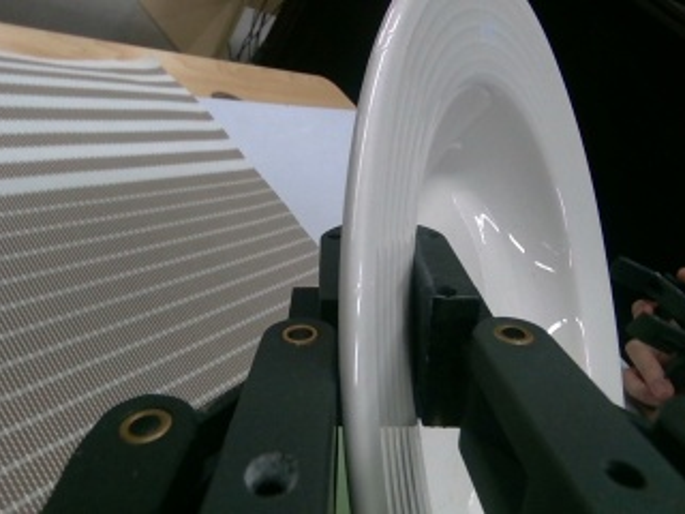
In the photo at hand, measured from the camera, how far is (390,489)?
0.074m

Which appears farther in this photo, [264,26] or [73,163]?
[264,26]

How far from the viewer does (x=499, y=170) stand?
0.615 feet

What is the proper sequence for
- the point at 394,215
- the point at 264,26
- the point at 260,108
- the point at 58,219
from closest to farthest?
the point at 394,215 → the point at 58,219 → the point at 260,108 → the point at 264,26

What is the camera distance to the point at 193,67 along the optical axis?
0.473 metres

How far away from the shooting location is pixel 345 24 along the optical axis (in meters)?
1.389

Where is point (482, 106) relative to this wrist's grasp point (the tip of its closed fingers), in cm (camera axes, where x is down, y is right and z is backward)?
(-6.1, 4.3, -5.6)

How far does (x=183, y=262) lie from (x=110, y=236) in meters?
0.041

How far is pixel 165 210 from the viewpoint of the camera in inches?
11.11

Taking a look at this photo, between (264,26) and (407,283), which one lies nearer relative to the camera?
(407,283)

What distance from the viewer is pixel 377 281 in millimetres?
80

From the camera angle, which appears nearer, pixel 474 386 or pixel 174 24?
pixel 474 386

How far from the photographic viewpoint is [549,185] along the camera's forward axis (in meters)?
0.193

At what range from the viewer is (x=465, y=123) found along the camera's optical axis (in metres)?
0.168

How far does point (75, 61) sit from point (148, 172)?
0.144 m

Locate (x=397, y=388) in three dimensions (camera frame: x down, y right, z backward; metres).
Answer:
(0.023, 0.009, -0.081)

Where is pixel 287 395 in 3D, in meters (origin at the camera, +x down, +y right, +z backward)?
(0.019, -0.007, -0.062)

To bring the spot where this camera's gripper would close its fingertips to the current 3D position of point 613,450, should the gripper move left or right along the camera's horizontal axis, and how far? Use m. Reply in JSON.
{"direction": "right", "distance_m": 0.022}

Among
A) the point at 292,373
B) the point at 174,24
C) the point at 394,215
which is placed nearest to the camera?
the point at 292,373

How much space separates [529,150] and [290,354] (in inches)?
6.02

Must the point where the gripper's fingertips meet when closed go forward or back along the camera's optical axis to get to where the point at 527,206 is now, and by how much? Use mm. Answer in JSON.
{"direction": "forward", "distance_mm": 83}

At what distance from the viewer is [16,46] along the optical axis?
0.333 metres

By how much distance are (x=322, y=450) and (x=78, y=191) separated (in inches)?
9.99

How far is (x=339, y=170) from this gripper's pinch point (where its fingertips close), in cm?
35.6

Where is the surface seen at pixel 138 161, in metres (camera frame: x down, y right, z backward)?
(-0.062, -0.133, -0.297)

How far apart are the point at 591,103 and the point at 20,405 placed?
1249mm

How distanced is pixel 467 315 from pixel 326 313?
26mm
